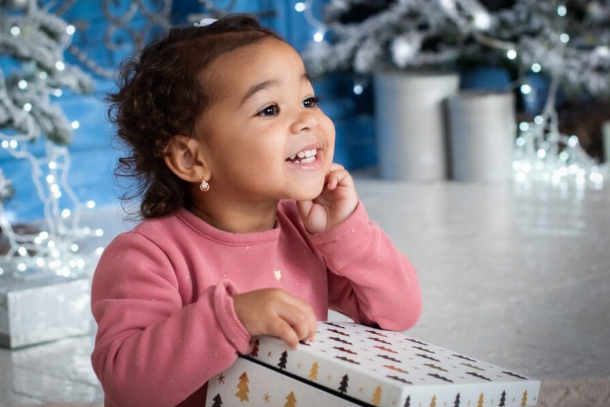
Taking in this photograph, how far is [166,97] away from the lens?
3.28ft

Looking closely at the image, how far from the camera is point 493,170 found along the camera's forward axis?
11.4ft

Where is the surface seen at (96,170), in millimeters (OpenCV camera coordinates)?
(-723, -116, 3143)

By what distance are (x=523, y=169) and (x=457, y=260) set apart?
1387 millimetres

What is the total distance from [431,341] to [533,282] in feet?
1.53

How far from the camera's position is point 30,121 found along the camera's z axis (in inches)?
80.2

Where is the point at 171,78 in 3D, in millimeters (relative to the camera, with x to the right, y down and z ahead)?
(-146, -137, 992)

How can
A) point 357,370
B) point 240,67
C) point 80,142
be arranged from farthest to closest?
point 80,142
point 240,67
point 357,370

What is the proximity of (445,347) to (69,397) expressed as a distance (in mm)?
672

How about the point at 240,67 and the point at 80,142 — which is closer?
the point at 240,67

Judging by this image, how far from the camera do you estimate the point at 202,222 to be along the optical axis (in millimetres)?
1016

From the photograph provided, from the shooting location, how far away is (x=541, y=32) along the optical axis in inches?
139

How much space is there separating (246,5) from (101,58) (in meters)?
0.63

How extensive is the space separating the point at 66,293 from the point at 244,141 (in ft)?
3.28

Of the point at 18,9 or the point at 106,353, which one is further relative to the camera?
the point at 18,9

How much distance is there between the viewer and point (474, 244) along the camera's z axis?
8.09 feet

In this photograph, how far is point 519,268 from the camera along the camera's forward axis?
2.20 meters

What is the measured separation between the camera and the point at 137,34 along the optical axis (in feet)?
10.5

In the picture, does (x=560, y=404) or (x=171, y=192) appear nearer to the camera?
(x=171, y=192)

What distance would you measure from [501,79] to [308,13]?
910 mm

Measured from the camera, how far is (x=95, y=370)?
942mm

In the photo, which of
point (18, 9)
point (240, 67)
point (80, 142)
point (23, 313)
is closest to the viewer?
point (240, 67)

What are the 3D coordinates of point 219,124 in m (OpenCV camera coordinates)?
(-0.09, -0.09, 0.98)
